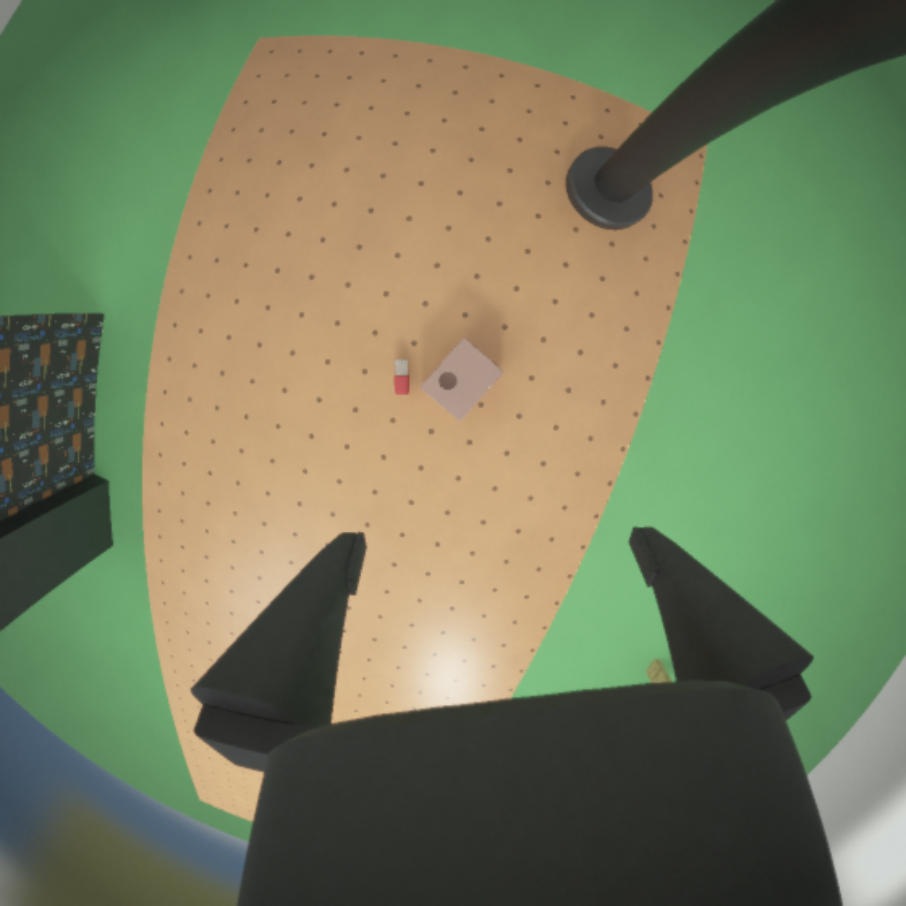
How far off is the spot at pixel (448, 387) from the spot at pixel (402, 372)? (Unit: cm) 4.8 centimetres
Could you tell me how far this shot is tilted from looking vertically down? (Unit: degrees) 15 degrees
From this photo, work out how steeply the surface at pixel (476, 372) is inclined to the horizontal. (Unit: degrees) 0 degrees
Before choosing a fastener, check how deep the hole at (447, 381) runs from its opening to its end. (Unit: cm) 0.9 centimetres
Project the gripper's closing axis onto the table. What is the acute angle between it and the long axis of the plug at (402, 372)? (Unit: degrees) 89 degrees
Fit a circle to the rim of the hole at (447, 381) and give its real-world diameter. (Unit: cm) 1.7 centimetres
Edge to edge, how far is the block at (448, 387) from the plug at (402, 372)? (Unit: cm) 1.2 centimetres
